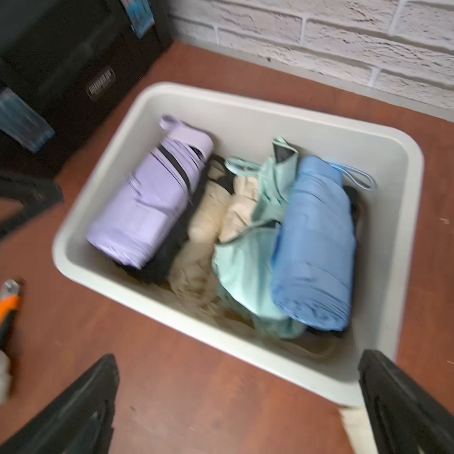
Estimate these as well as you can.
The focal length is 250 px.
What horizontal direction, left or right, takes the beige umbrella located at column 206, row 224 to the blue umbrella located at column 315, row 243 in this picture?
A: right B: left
A
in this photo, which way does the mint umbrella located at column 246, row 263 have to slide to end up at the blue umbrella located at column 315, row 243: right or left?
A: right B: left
A
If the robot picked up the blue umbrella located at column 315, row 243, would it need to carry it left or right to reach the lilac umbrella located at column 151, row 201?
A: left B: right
A
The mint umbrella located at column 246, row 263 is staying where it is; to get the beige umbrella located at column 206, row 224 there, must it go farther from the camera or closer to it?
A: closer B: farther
A
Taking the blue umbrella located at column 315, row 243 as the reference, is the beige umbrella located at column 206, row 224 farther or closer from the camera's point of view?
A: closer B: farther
B
